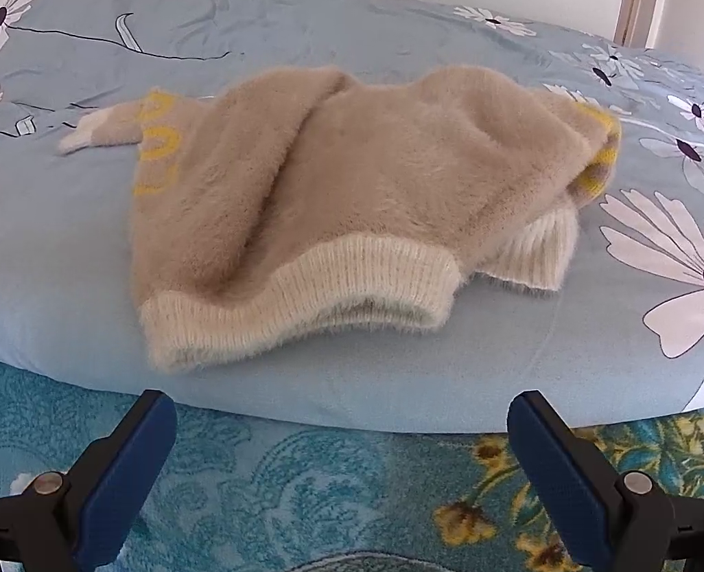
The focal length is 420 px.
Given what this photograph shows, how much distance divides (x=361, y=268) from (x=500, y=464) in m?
0.13

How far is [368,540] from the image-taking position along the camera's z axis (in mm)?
184

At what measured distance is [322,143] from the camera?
26.7cm

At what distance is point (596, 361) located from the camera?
0.20 m

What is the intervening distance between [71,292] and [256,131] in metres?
0.16

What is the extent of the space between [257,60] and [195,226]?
1.543 feet

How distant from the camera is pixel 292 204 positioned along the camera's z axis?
0.25 meters

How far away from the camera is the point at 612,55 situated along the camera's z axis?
2.364 feet

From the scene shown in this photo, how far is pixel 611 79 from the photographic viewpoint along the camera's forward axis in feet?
1.93

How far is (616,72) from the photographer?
62.6cm

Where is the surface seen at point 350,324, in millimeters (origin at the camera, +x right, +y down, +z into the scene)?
(0, 19, 214)

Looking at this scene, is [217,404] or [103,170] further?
[103,170]

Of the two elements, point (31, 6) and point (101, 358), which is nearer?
point (101, 358)

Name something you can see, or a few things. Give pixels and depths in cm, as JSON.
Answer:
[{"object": "beige fuzzy sweater", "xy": [328, 203], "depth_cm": 22.1}]

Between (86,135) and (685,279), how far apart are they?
1.896ft

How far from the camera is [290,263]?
203mm

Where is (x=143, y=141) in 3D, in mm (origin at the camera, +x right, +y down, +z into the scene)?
(-197, -136, 347)
